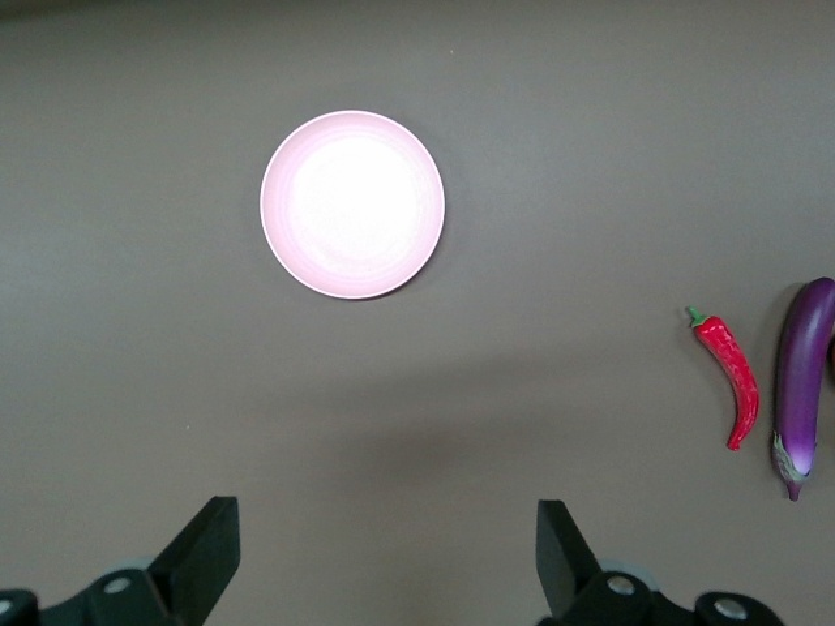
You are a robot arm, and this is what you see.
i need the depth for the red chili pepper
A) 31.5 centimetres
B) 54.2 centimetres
B) 54.2 centimetres
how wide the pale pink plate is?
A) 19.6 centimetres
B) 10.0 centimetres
A) 19.6 centimetres
